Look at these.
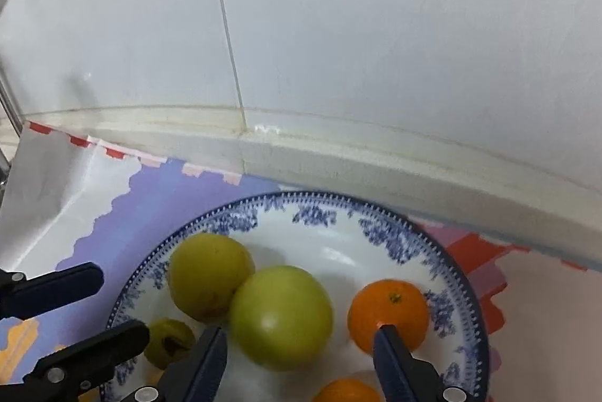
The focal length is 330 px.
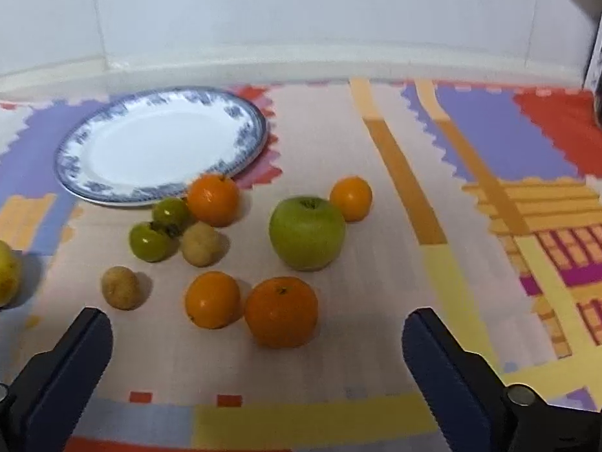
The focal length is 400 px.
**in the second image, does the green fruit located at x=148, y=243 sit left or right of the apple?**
left

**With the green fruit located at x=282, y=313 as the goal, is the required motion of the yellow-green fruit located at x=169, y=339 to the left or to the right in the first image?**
right

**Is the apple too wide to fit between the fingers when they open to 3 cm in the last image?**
yes

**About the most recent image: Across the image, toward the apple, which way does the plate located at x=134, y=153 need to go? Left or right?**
right

